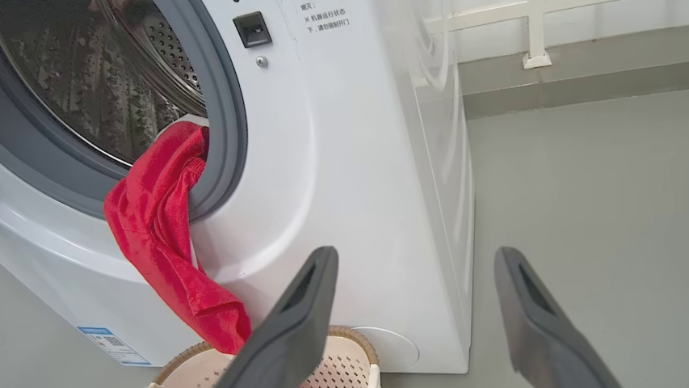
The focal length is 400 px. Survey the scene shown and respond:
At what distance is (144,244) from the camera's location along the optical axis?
0.415m

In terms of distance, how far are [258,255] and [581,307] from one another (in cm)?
42.6

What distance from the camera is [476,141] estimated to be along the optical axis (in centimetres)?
91.2

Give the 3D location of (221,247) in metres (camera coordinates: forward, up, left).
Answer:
(0.450, -0.058, 0.130)

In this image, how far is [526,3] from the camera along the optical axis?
0.908m

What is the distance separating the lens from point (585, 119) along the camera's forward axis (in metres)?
0.840

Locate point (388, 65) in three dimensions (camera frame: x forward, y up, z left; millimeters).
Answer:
(261, 85, -29)

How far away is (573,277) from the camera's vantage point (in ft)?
1.786

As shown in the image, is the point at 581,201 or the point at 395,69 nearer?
the point at 395,69

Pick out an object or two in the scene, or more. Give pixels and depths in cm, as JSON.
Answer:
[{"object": "red garment", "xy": [161, 242], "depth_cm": 41.9}, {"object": "washing machine", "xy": [348, 170], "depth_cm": 32.1}]

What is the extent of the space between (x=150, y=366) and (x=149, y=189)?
389 millimetres

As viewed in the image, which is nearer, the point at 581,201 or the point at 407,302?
the point at 407,302

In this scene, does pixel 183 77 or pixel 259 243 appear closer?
pixel 259 243

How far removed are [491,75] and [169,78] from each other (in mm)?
747

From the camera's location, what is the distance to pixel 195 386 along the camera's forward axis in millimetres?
513

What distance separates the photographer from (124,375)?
710 mm

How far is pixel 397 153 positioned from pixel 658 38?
102.9 centimetres

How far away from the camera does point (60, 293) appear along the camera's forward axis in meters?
0.578
